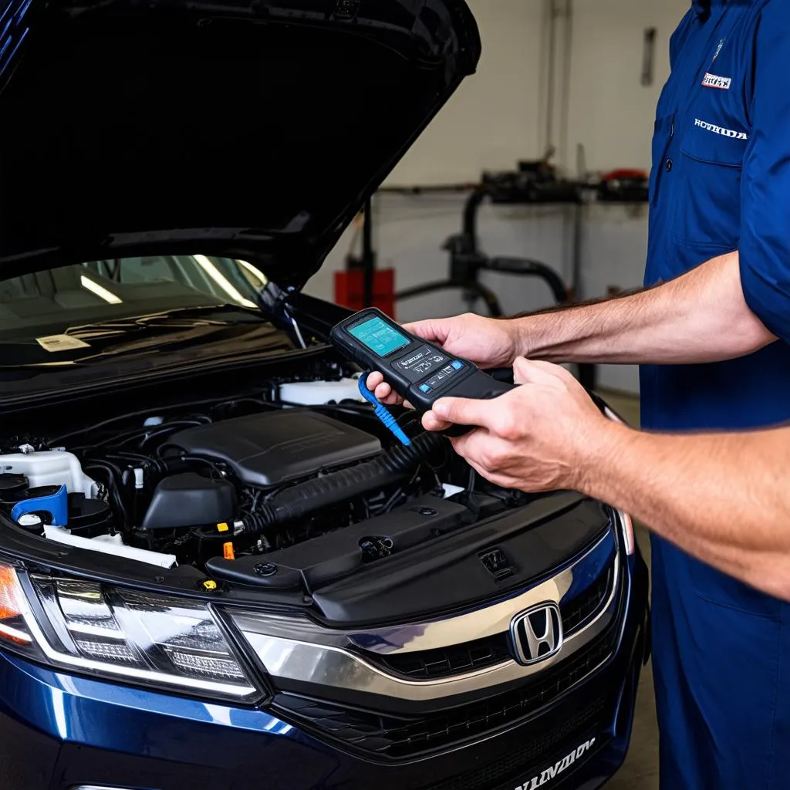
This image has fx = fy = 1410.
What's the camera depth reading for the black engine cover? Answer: 2.88 metres
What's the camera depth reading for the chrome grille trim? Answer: 2.33 metres
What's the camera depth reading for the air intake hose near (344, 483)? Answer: 2.81 metres
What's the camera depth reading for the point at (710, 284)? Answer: 2.41 metres
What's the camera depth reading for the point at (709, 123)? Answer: 2.47 metres
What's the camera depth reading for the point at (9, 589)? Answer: 2.31 metres
